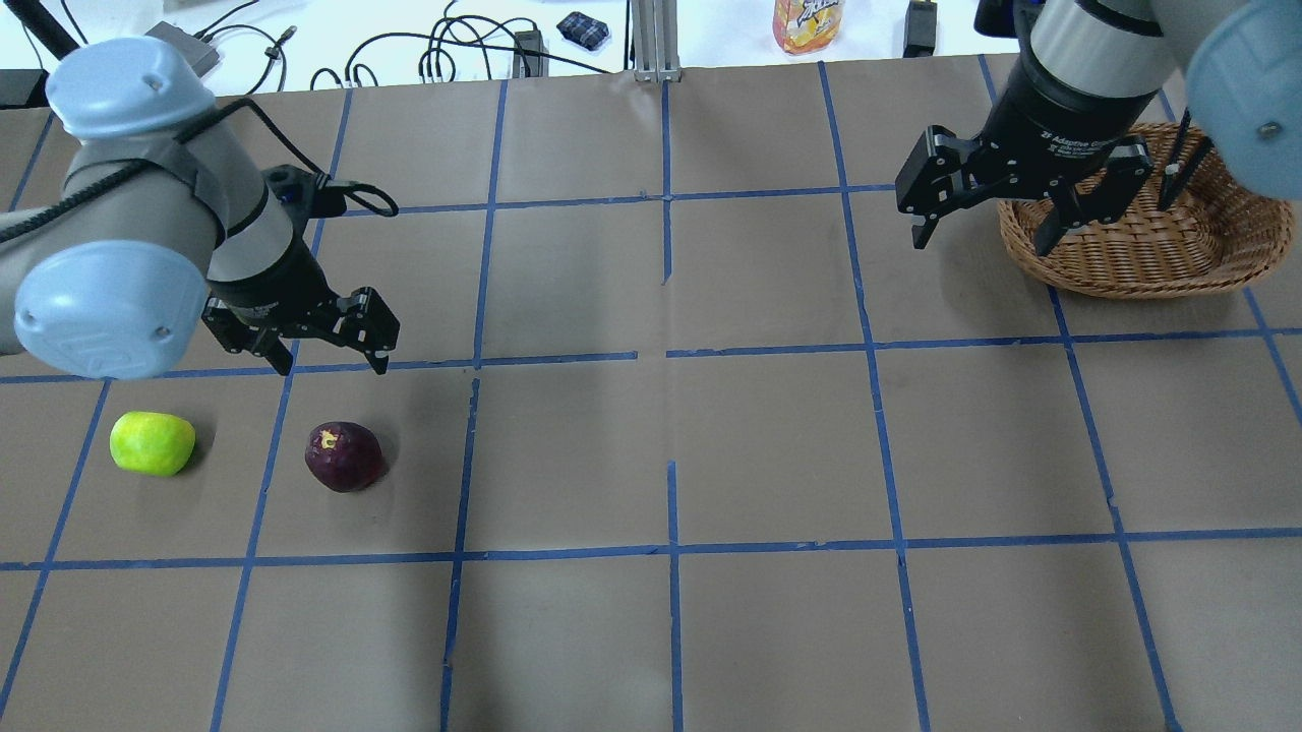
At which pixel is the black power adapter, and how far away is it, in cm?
(921, 18), 116.1 cm
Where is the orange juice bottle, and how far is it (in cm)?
(800, 26), 114.0 cm
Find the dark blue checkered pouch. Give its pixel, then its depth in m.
(586, 32), 1.207 m
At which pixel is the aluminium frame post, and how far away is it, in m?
(656, 57), 1.028 m
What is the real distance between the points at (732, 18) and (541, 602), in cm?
100.2
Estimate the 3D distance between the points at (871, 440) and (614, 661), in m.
0.38
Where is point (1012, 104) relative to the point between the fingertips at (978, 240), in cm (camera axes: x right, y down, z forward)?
-4.0, -5.6, -13.1
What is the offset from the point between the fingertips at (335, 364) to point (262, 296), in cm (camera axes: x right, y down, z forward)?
1.2, -5.1, -14.7
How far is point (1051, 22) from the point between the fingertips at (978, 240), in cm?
19.6
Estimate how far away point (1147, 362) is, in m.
0.84
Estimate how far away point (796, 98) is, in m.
1.04
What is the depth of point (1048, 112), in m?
0.39
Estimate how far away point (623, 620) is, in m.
0.76
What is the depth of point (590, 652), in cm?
74.6
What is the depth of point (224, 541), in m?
0.82
